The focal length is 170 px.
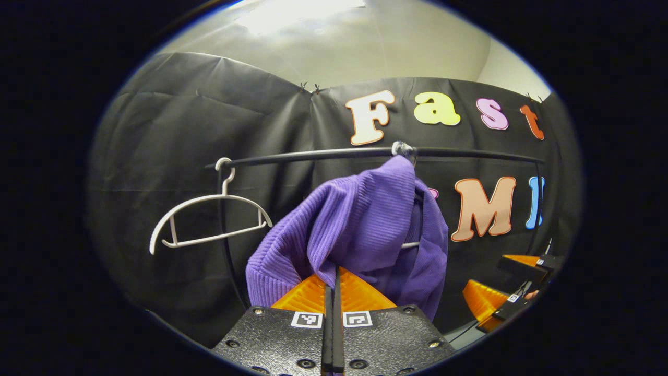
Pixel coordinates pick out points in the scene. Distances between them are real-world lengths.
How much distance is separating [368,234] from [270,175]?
0.595m

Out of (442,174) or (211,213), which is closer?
(211,213)

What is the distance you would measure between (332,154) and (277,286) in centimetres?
22.2

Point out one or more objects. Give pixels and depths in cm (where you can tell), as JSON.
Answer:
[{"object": "rail", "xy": [469, 152], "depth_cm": 21.9}, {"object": "empty white hanger", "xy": [209, 219]}, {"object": "purple ribbed shirt", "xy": [366, 219], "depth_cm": 14.7}]

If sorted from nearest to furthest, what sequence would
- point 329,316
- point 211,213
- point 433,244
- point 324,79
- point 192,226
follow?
point 329,316
point 433,244
point 192,226
point 211,213
point 324,79

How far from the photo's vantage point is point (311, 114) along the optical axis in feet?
2.966

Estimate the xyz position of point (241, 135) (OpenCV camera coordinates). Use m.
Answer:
(-0.356, -0.245, 0.541)

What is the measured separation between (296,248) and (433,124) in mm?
732

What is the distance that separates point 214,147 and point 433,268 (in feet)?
2.167

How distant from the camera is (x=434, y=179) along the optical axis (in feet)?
1.836

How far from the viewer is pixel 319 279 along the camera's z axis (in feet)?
0.380

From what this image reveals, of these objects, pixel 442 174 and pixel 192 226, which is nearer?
pixel 192 226

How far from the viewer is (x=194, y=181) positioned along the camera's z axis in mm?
390

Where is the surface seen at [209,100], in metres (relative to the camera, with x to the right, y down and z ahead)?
(-0.463, -0.383, 0.396)

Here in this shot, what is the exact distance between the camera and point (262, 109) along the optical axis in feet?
2.027

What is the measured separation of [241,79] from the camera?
1.628 feet

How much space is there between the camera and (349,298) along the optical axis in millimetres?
87

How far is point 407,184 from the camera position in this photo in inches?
5.80
